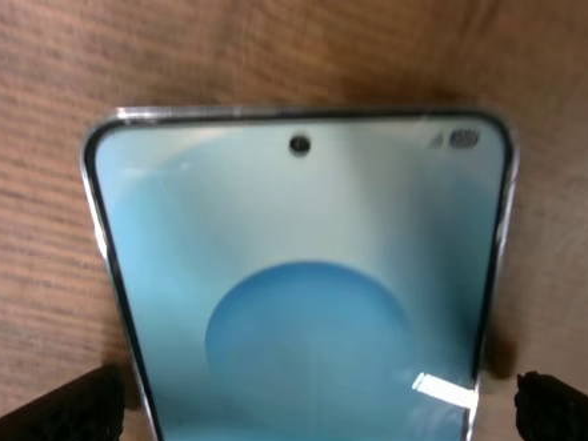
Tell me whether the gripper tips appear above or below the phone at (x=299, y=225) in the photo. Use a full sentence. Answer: In the photo, the gripper tips are below the phone at (x=299, y=225).
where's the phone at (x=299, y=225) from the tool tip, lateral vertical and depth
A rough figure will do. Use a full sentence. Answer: Measured from the fingertips in the gripper frame, the phone at (x=299, y=225) lies 5 millimeters left, 39 millimeters up and 3 millimeters forward.
